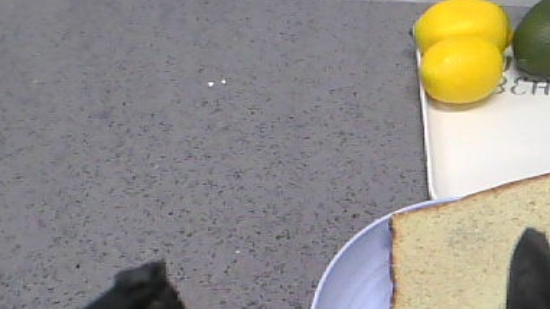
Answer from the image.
[request] Is it left or right that the lemon at (462, 67) needs to move in order to be horizontally centred in the image? Return JSON.
[reply] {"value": "left"}
[request] Quick check: is the lemon at (462, 67) less than 3 cm wide? Return JSON.
[reply] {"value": false}
